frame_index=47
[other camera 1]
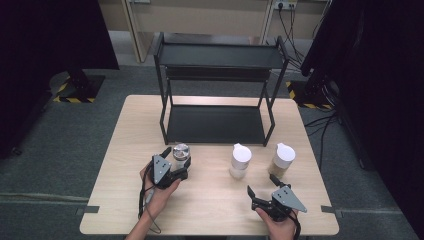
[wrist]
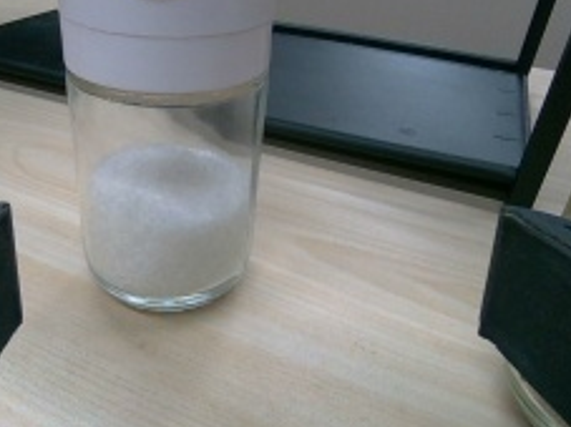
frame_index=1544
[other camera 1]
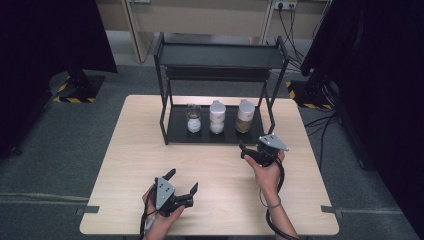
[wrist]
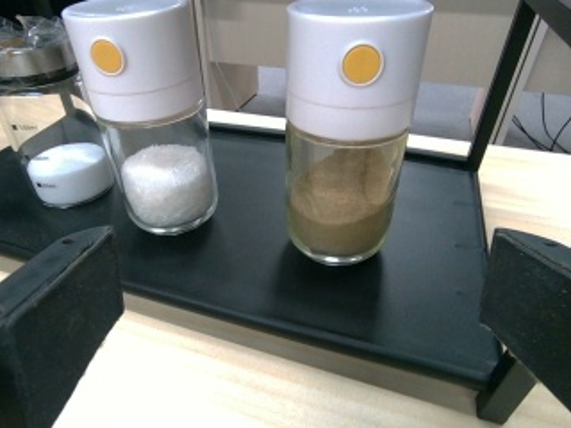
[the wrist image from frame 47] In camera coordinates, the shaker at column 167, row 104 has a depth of 13.8 centimetres.
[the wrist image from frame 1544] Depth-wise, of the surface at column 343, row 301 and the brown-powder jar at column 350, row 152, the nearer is the brown-powder jar at column 350, row 152.
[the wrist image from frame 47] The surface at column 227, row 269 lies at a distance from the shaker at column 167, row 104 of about 6.6 centimetres.
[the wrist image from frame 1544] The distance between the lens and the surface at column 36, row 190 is 26.0 centimetres.
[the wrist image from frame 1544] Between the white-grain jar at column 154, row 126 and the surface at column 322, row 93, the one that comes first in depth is the surface at column 322, row 93.
